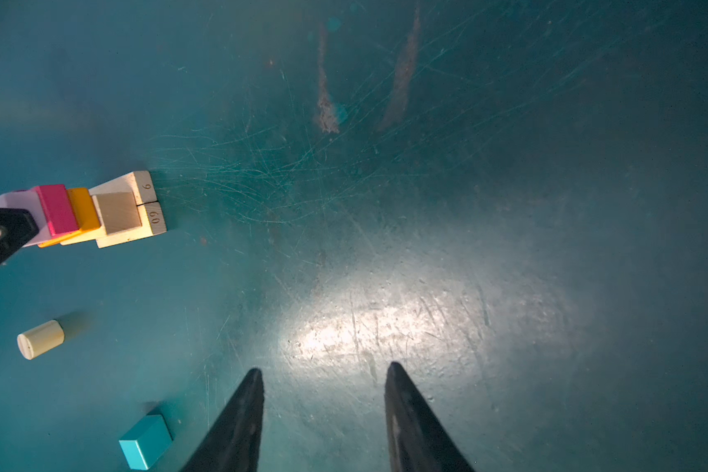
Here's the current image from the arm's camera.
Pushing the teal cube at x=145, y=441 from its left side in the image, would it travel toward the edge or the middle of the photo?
The middle

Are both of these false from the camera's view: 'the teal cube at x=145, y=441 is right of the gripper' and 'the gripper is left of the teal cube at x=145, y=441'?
Yes

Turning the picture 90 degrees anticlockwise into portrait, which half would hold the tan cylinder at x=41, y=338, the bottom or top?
Bottom

